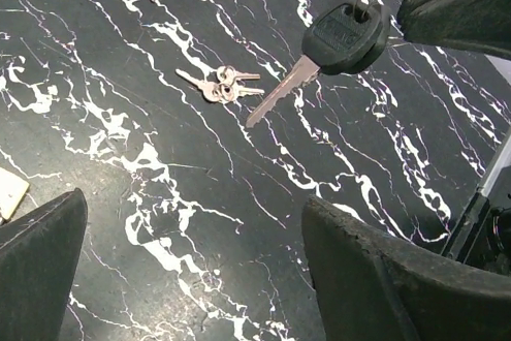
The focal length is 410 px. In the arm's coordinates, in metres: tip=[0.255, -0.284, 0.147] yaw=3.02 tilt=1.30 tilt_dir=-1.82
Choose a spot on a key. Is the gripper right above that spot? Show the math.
Key: pixel (338, 41)
Going straight down, the gripper lands at: (108, 255)
Error right in the picture ≈ 0.040 m
Error up in the picture ≈ 0.055 m
Picture right, in the arm's axes = (cos(yaw), sin(yaw)) = (cos(3.02), sin(3.02)) = (-0.993, 0.121)
Picture up, in the arm's axes = (-sin(yaw), cos(yaw)) = (-0.121, -0.993)
Move = error right · picture right + error up · picture up = 0.040 · (-0.993, 0.121) + 0.055 · (-0.121, -0.993) = (-0.046, -0.050) m
Target = tip + move = (0.255, -0.284) + (-0.046, -0.050) = (0.209, -0.334) m
Length of the move = √((-0.046)² + (-0.050)²) = 0.068 m
Lined up (within 0.02 m)? 0.068 ≥ 0.02, so no
